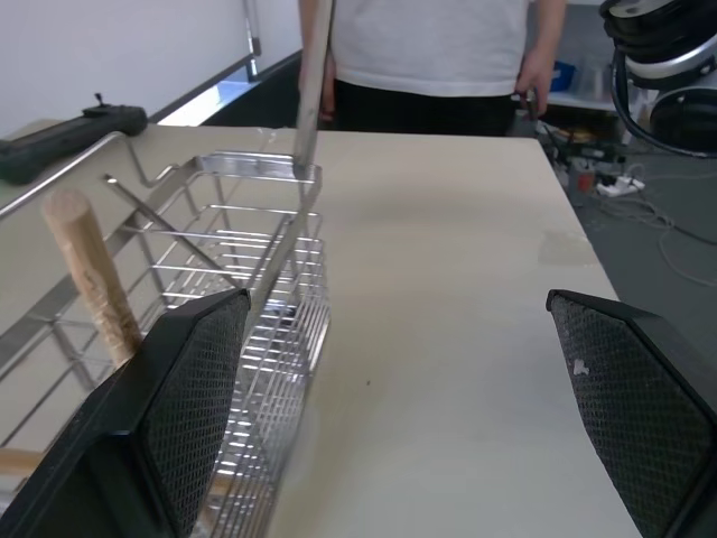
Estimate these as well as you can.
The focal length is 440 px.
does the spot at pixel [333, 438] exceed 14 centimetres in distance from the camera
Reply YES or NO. YES
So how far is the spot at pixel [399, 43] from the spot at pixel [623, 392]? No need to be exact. 82 centimetres
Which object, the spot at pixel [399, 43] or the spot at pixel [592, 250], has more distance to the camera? the spot at pixel [399, 43]
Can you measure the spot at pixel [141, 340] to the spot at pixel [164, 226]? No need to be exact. 17 centimetres
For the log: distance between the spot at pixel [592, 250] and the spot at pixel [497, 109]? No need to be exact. 49 centimetres
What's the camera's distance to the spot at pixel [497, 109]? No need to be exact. 84 centimetres
